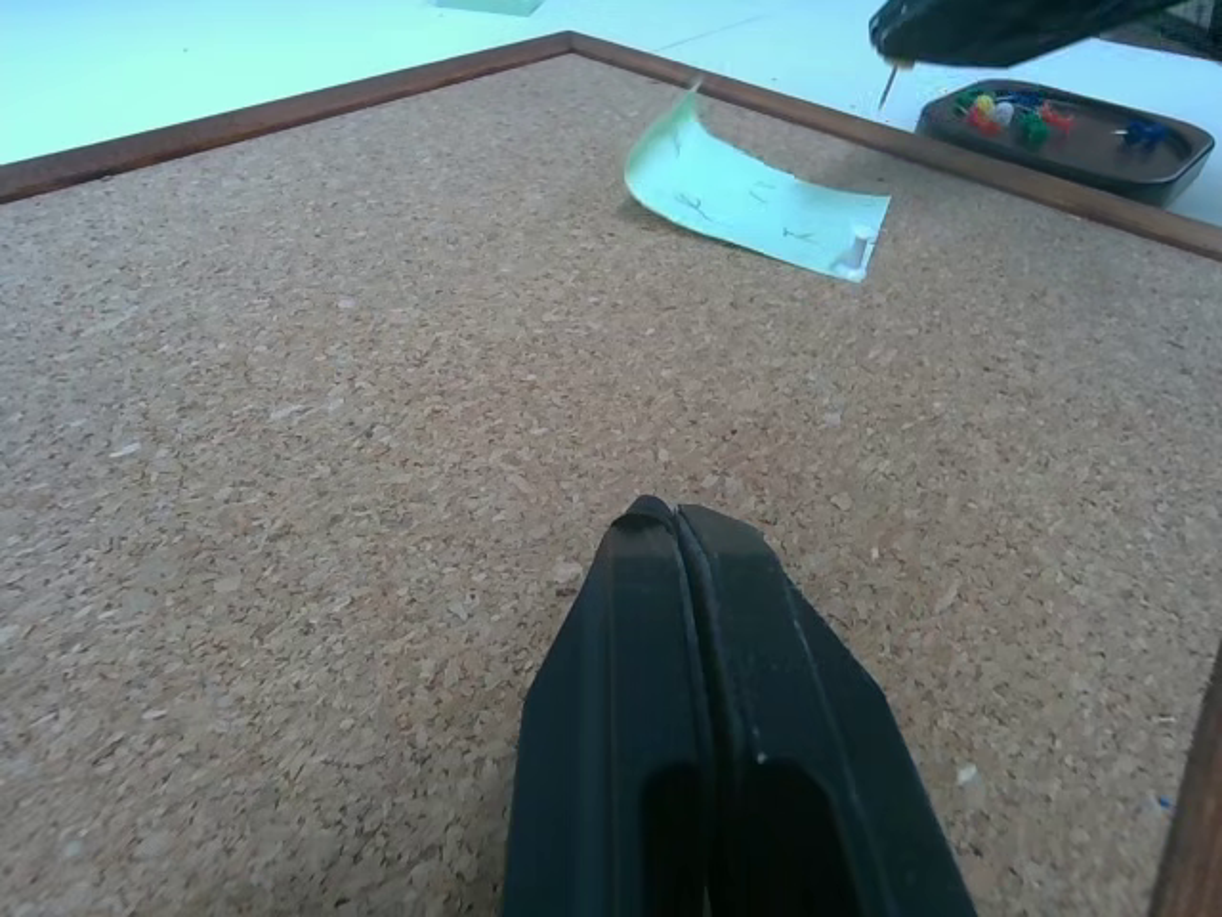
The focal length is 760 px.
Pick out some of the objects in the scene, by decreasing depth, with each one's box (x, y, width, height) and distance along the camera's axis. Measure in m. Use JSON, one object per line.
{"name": "colorful push pin", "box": [1115, 118, 52, 31], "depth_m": 0.274}
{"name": "colorful push pin", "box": [1018, 111, 32, 38], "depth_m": 0.263}
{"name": "black plastic tray", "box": [916, 80, 298, 126], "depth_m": 0.261}
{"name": "light green paper note", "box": [624, 88, 266, 195], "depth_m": 0.217}
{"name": "colorful push pin", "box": [836, 225, 38, 56], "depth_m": 0.187}
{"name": "brown cork board", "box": [0, 55, 1222, 860], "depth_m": 0.129}

